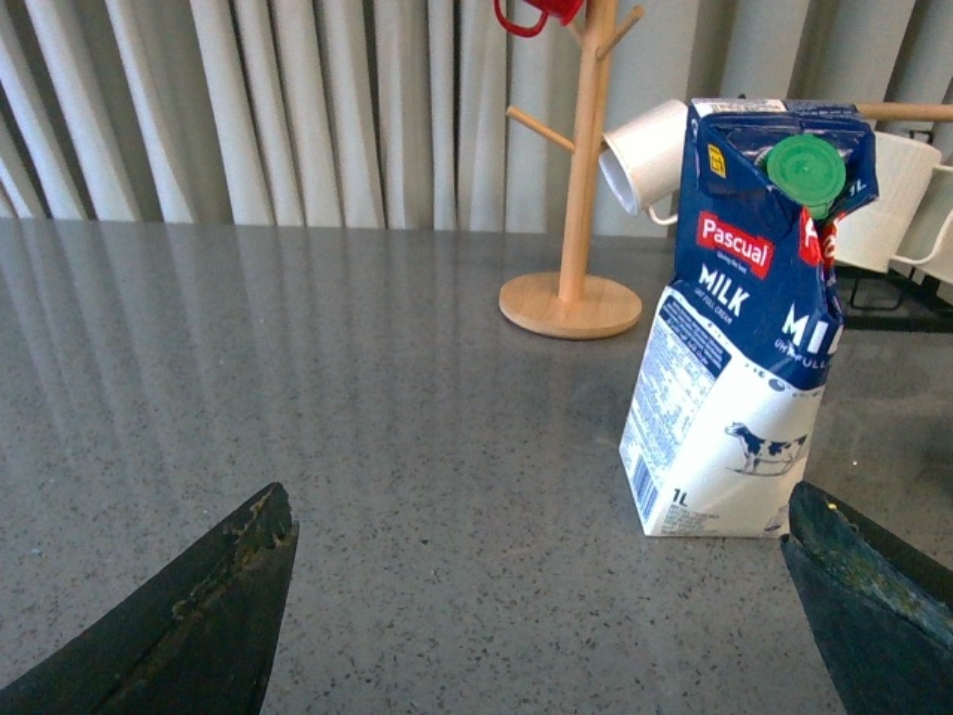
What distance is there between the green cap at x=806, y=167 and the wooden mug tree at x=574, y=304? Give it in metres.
0.310 m.

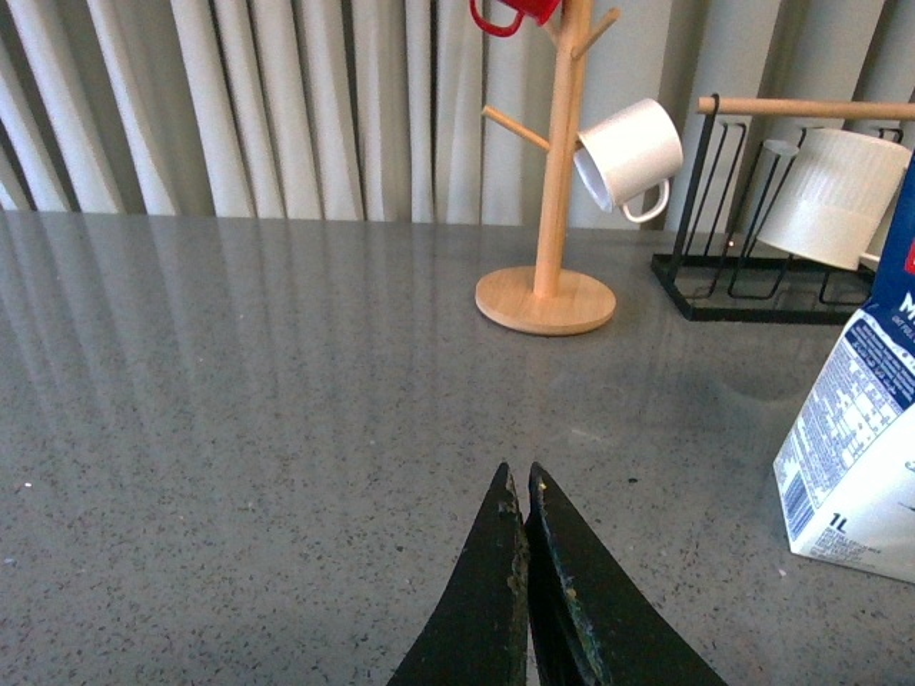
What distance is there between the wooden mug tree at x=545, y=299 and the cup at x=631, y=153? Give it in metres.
0.141 m.

